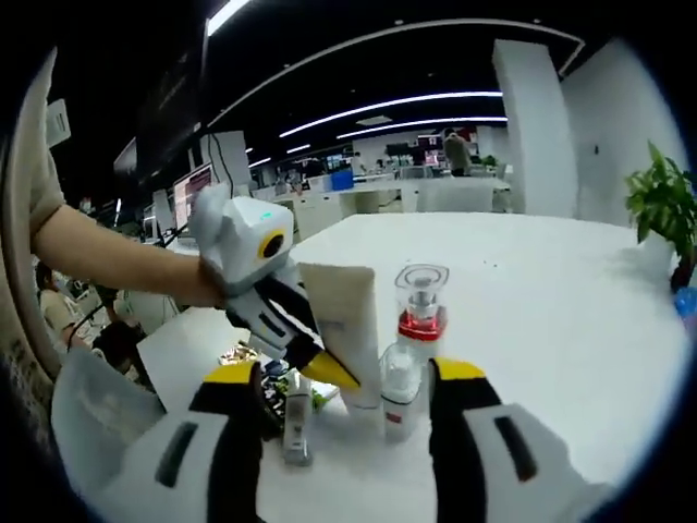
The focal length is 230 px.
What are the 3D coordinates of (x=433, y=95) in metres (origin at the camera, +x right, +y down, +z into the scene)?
(1.729, -3.202, 3.354)

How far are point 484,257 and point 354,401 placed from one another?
499 millimetres

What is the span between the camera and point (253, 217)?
15.3 cm

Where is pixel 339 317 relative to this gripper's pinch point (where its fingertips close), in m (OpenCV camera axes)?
(-0.016, -0.015, 0.029)

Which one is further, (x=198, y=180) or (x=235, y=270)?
(x=198, y=180)

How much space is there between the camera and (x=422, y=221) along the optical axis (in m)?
0.908

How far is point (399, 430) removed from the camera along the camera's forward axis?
0.550 feet

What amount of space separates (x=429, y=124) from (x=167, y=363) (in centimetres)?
601.2

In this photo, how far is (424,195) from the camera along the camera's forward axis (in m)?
1.203

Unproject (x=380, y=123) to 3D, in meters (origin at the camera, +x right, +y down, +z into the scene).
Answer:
(0.884, -3.399, 4.944)

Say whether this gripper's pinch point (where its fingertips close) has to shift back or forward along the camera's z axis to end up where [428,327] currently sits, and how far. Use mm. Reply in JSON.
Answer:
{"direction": "forward", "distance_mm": 33}

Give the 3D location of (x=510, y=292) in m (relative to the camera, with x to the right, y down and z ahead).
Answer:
(0.322, 0.064, 0.357)

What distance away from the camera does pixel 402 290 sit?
0.558 feet

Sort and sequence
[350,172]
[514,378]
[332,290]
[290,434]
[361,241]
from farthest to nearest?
1. [350,172]
2. [361,241]
3. [514,378]
4. [290,434]
5. [332,290]

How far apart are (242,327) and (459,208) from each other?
1.192 m

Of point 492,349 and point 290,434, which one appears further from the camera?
point 492,349

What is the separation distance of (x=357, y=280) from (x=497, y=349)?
26.2 cm

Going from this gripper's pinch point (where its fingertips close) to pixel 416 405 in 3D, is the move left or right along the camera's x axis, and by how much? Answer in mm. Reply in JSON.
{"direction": "right", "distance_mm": 50}

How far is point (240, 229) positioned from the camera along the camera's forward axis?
0.146 m

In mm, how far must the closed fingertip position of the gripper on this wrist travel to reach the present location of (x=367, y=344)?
31

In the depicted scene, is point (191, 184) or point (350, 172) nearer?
point (191, 184)

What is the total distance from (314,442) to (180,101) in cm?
73.0

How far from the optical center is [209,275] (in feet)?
0.561

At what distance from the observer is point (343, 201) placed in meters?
2.815

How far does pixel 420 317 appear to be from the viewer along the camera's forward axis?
0.538 feet

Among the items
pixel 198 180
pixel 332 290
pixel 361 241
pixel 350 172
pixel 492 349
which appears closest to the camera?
pixel 332 290

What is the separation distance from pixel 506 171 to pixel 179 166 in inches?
263.07
